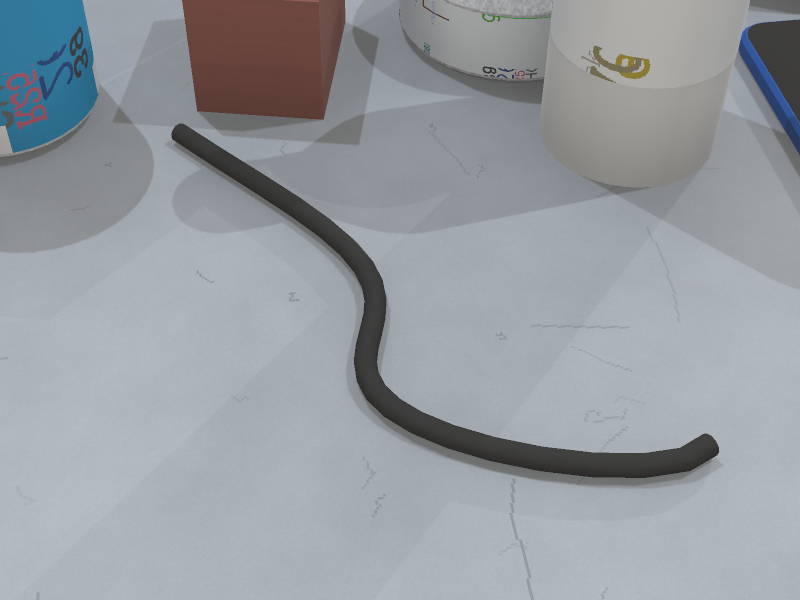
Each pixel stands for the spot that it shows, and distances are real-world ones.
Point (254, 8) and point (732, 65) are 154 millimeters apart.
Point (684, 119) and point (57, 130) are 205 millimeters apart.
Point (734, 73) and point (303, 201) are 172 millimeters apart.
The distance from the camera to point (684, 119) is 389 millimeters.
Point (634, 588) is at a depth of 303 millimeters.
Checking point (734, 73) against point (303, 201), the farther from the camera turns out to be point (734, 73).
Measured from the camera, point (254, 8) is 399 millimeters away.
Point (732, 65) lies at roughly 391 millimeters from the camera.
